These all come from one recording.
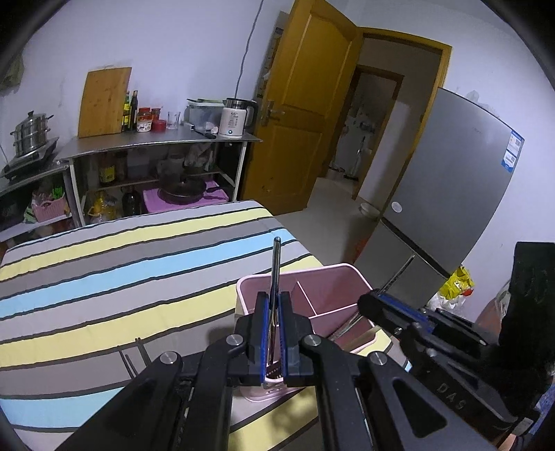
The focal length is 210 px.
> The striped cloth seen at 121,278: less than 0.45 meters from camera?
yes
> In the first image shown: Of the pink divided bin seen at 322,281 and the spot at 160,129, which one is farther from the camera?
the spot at 160,129
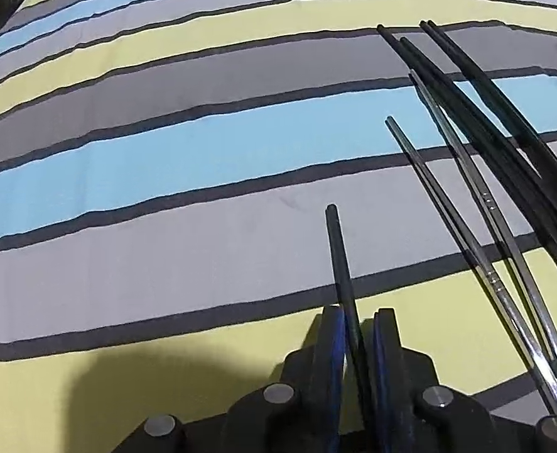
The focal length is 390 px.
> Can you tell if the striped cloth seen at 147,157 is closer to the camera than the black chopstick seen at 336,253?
no
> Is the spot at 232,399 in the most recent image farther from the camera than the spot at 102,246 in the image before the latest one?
no
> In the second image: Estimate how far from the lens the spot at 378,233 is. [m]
approximately 0.143 meters
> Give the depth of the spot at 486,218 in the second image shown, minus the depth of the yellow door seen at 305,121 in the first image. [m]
-1.317 meters
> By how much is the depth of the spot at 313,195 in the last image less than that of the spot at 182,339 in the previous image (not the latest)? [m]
0.103 meters
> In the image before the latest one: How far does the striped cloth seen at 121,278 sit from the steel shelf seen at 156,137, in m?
approximately 0.937 meters
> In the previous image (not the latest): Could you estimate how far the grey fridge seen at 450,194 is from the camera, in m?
approximately 0.694 meters
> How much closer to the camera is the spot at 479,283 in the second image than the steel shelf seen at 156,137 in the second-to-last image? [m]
0.776 meters
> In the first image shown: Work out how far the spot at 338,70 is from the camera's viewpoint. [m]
approximately 1.257 meters
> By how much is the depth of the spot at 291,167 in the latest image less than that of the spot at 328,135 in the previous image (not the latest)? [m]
1.571 meters
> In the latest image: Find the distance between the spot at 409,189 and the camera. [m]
approximately 0.152 meters
